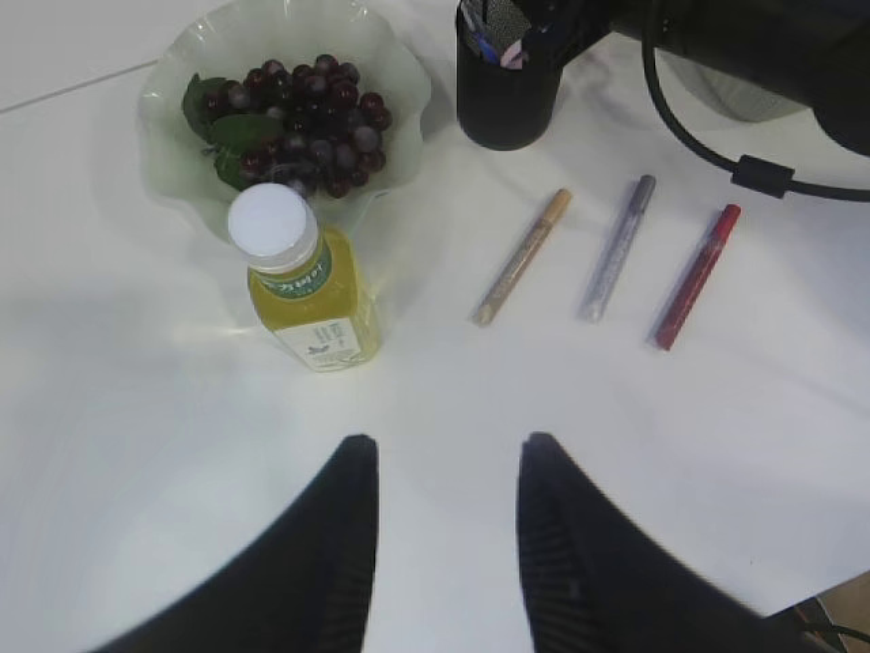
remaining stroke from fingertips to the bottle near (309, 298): 23.6cm
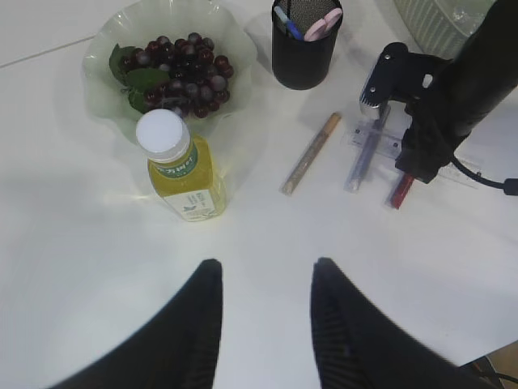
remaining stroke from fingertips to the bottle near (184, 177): 23.6cm
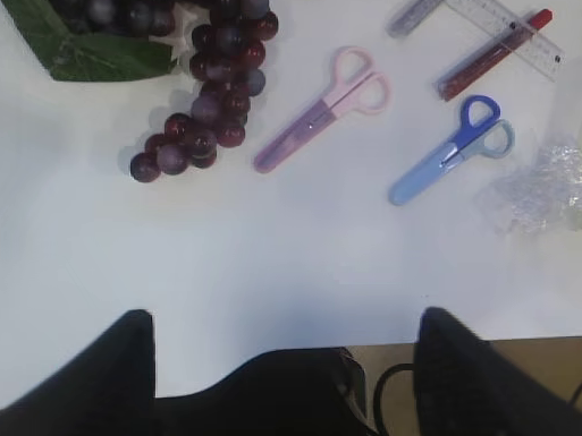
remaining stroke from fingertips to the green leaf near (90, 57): 21.6cm
